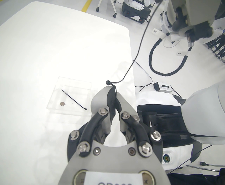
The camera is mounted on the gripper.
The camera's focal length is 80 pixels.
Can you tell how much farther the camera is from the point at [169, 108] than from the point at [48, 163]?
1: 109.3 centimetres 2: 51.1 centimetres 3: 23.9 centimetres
2: 51.1 centimetres
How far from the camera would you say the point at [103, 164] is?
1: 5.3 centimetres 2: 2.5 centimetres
1: 5.3 centimetres
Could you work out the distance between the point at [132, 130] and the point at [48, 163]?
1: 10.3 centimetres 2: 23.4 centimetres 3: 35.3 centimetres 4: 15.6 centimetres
2: 23.4 centimetres
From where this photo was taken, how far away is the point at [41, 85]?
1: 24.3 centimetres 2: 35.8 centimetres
1: 24.3 centimetres
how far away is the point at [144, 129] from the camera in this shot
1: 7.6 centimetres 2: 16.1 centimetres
1: 7.6 centimetres
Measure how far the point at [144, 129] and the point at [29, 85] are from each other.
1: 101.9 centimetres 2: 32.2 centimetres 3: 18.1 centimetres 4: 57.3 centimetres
2: 32.2 centimetres
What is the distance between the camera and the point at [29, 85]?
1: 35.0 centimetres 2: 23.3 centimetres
2: 23.3 centimetres
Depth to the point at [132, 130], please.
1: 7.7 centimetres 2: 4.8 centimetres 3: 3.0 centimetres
1: 7.7 centimetres
